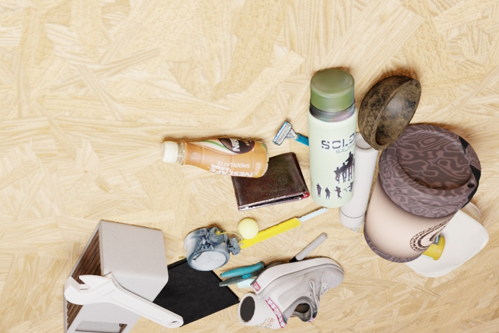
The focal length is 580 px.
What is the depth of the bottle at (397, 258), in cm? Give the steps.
Opposite edges: (365, 240), (441, 240)
Physical span across the line of sight ≈ 15.5 cm
Span in the image = 441 - 365 = 76 px
Depth = focal length × physical span / span in the image = 580 × 15.5 / 76 = 118.3 cm
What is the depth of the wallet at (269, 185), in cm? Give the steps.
Opposite edges: (234, 189), (302, 174)
Physical span across the line of sight ≈ 11.8 cm
Span in the image = √((302 - 234)² + (189 - 174)²) = 70 px
Depth = focal length × physical span / span in the image = 580 × 11.8 / 70 = 97.8 cm
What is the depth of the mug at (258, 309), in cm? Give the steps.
Opposite edges: (237, 312), (280, 312)
Physical span across the line of sight ≈ 10.0 cm
Span in the image = 280 - 237 = 43 px
Depth = focal length × physical span / span in the image = 580 × 10.0 / 43 = 134.9 cm
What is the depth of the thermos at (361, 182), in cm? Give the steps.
Opposite edges: (367, 143), (348, 228)
Physical span across the line of sight ≈ 16.1 cm
Span in the image = √((367 - 348)² + (228 - 143)²) = 87 px
Depth = focal length × physical span / span in the image = 580 × 16.1 / 87 = 107.3 cm
